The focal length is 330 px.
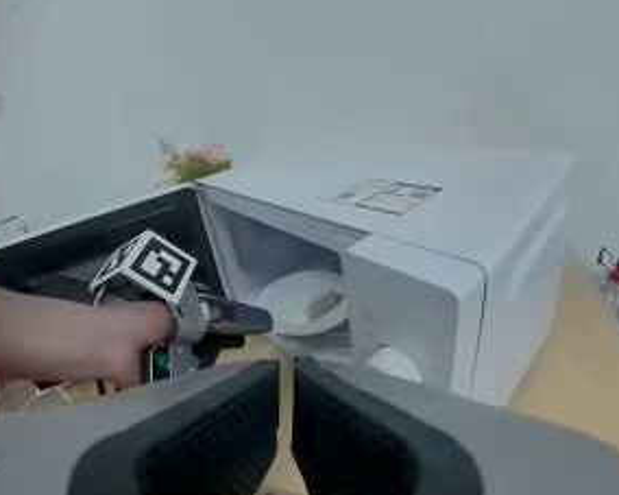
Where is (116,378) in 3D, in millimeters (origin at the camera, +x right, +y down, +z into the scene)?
(-167, 121, 262)

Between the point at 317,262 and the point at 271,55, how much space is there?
32.50 inches

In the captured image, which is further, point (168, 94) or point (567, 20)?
point (168, 94)

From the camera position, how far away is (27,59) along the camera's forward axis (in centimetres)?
144.7

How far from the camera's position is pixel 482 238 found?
7.70 inches

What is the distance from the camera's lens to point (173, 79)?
1205mm

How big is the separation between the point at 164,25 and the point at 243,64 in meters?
0.44

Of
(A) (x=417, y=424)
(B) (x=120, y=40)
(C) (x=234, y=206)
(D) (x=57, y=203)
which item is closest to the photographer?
(A) (x=417, y=424)

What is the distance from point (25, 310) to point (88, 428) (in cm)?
23.9

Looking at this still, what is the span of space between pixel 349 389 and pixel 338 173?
0.32 m

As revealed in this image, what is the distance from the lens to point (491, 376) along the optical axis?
23.6cm

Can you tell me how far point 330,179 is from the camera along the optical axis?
366 millimetres

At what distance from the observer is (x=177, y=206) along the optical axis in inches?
18.09

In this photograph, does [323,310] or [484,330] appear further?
[323,310]

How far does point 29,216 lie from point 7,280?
245.0 centimetres

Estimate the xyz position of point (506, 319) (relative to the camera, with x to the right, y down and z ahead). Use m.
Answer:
(0.138, 0.054, 0.217)

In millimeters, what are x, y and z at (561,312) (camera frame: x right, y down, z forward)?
(378, 109, 440)

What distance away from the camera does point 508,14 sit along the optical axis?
0.69 meters

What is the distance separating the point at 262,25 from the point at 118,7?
79.6cm

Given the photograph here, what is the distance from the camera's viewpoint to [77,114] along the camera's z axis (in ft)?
4.85

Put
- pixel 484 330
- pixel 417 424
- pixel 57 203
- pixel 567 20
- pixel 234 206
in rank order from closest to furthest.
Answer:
pixel 417 424
pixel 484 330
pixel 234 206
pixel 567 20
pixel 57 203

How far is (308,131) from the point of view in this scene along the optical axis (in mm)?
1120

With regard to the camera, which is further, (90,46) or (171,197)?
(90,46)
